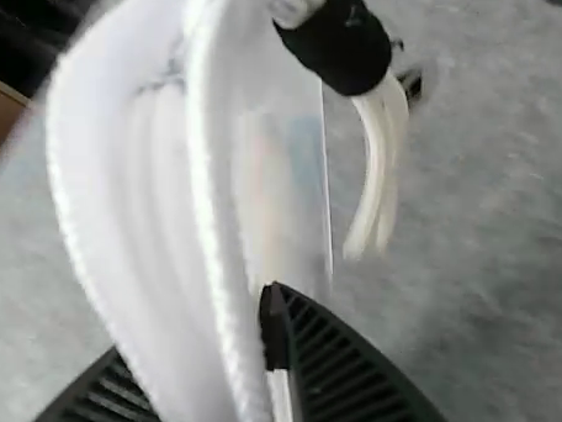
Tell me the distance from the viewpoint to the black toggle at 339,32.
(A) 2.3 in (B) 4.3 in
B

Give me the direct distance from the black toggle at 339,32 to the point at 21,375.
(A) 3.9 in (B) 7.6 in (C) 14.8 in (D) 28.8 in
C

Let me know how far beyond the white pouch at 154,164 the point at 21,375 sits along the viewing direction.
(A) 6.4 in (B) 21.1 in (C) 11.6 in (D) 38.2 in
C

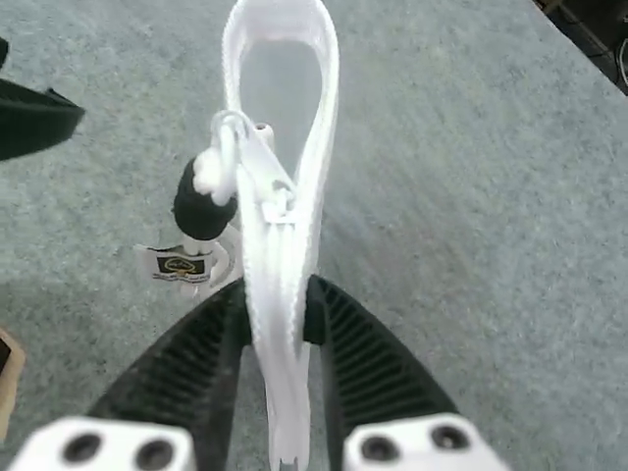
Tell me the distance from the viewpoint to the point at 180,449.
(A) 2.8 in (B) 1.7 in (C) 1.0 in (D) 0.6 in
A

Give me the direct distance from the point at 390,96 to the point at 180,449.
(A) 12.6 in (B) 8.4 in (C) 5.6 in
A

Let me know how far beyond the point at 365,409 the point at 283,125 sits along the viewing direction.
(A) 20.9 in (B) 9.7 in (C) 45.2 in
B

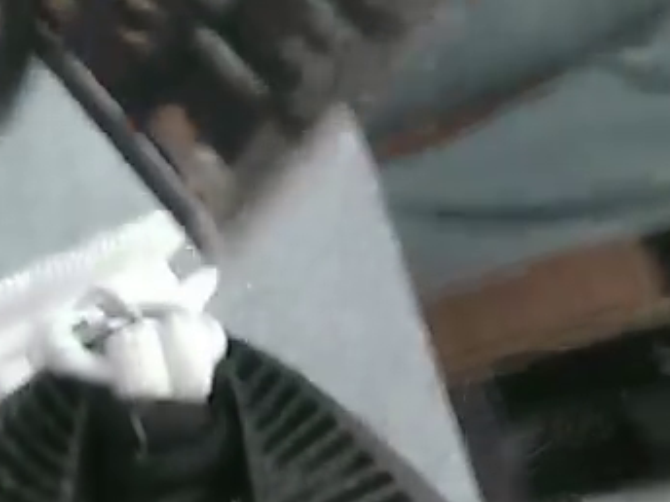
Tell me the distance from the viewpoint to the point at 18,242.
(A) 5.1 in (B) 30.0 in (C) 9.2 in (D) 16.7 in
D

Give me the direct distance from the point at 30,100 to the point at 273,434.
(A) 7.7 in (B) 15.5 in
B

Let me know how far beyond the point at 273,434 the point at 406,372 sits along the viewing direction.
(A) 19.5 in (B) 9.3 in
A

